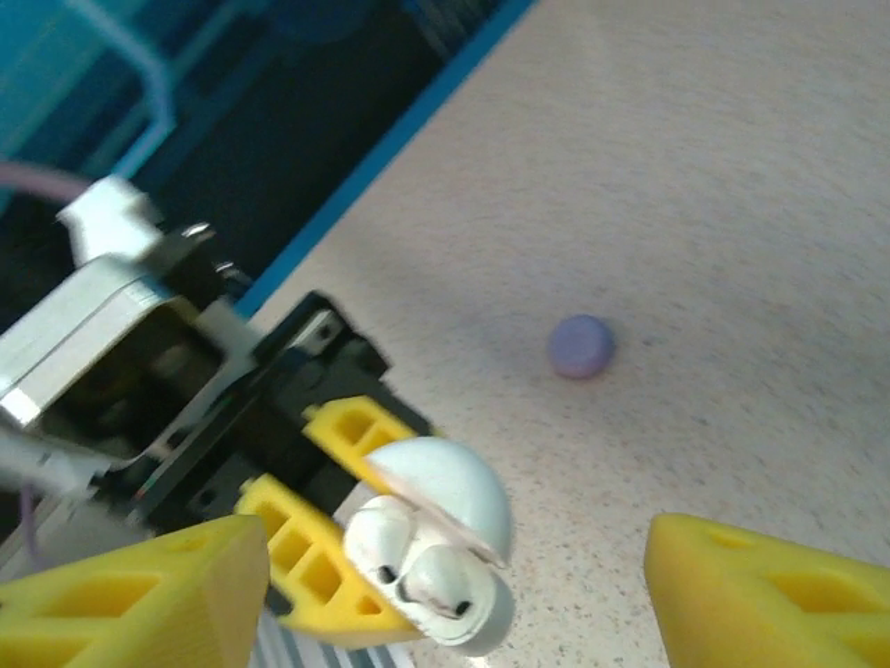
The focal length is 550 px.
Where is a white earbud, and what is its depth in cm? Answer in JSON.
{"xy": [434, 583], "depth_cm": 12.2}
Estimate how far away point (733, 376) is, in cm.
35.0
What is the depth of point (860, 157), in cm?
37.3
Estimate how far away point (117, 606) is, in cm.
7.2
